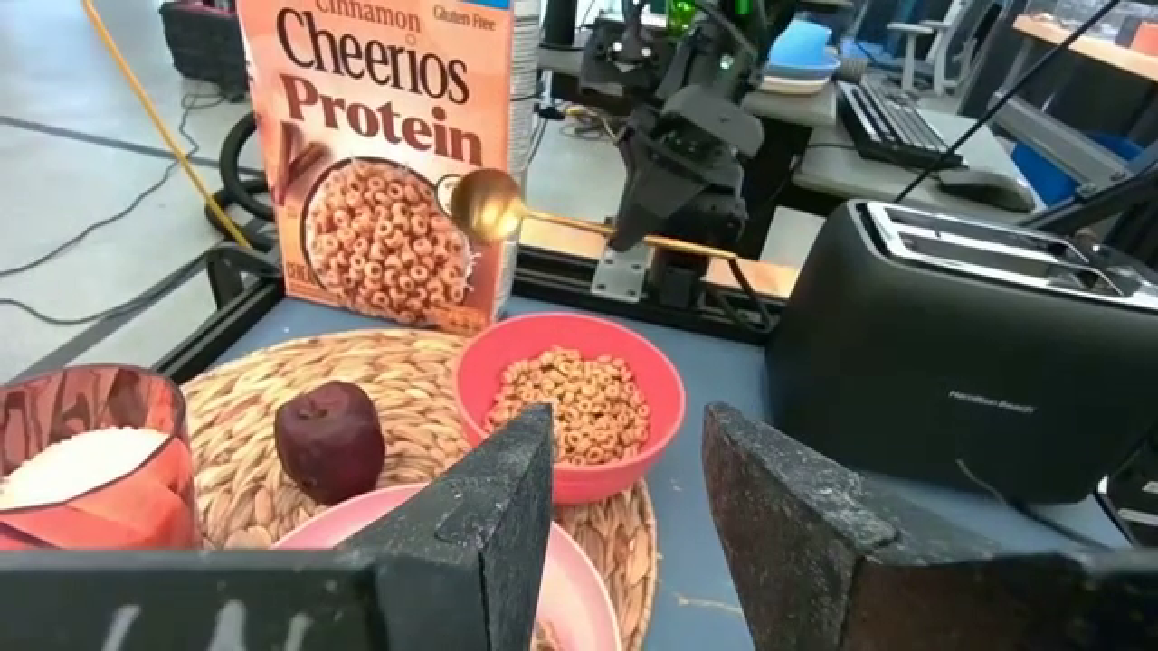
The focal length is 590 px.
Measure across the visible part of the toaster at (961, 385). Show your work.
Real size ≈ 20.1 cm
Edge pixels: (942, 483), (993, 222)
Apparent size = √((993 - 942)² + (483 - 222)²) = 266 px
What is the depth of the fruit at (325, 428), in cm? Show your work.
Real size ≈ 6.6 cm
Edge pixels: (311, 390), (350, 495)
Apparent size = √((350 - 311)² + (495 - 390)²) = 112 px
Depth = focal length · real size / apparent size = 590 · 6.6 / 112 = 34.8 cm
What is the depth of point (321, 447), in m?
0.323
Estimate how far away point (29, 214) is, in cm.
211.5
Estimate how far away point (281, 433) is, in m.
0.327
